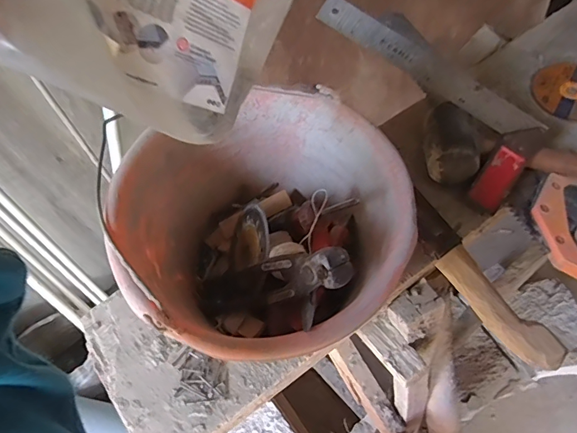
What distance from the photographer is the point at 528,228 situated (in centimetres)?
49.5

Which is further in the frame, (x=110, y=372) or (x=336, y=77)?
(x=336, y=77)

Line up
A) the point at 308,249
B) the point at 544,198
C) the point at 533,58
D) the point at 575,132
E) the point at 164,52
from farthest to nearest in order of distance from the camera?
the point at 533,58 > the point at 575,132 > the point at 544,198 > the point at 308,249 > the point at 164,52

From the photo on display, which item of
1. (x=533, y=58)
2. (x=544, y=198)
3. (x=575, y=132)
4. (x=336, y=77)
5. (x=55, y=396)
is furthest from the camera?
(x=336, y=77)

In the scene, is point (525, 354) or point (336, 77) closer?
point (525, 354)

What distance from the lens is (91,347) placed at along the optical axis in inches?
18.30

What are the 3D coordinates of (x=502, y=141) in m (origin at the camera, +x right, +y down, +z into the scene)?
(0.249, -0.086, 0.511)

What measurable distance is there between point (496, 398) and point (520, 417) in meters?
0.096

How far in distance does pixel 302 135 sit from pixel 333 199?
74 mm

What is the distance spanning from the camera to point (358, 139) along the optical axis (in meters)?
0.396

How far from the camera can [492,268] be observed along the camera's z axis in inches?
54.72

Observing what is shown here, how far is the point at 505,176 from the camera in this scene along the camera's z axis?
19.89 inches

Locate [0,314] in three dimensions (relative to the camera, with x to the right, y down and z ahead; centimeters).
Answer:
(-12.2, 4.2, 18.9)

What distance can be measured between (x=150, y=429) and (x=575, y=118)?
2.072 ft

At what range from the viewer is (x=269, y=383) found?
16.91 inches

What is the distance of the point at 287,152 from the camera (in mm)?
459

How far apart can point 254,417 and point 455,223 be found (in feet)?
2.188

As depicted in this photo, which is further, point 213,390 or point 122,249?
point 213,390

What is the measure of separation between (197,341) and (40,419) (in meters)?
0.113

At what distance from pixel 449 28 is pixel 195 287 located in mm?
1144

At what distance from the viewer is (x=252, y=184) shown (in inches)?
19.09

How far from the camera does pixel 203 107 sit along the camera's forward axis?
0.889ft

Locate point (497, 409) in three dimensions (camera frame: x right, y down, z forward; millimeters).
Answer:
(617, 573, 1226)
